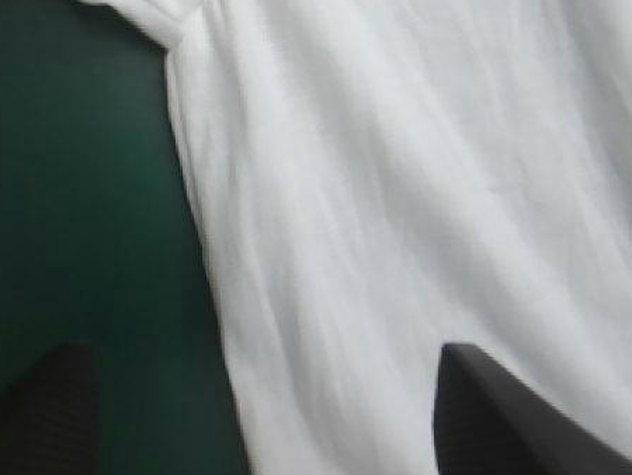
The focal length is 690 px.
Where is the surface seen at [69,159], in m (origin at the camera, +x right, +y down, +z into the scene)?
(-0.062, -0.020, 0.171)

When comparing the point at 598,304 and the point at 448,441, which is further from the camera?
the point at 598,304

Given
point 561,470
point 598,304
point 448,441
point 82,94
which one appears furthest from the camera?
point 598,304

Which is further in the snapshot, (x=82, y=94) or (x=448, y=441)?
(x=82, y=94)

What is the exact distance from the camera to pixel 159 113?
0.177 m

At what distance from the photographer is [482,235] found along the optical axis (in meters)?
0.205

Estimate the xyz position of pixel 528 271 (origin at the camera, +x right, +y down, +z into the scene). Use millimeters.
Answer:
(62, 10, 210)

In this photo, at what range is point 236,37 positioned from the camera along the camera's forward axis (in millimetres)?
181

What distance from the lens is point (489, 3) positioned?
0.202 meters

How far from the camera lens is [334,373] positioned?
7.70 inches

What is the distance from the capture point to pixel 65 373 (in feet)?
0.331

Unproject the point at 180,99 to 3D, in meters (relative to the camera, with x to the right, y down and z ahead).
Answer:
(-0.035, -0.036, 0.178)

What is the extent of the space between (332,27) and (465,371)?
114 mm

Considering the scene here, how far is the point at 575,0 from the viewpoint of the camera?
208 mm

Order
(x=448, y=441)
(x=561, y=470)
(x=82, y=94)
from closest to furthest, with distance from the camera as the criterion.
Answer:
(x=561, y=470) < (x=448, y=441) < (x=82, y=94)

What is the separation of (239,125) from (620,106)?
0.378 ft

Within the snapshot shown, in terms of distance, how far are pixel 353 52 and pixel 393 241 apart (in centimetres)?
5.4

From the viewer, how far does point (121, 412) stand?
18.0cm

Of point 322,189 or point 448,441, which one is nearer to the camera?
point 448,441

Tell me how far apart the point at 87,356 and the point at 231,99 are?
9.2 centimetres

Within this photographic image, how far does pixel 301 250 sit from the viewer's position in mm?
191

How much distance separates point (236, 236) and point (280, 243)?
0.013m
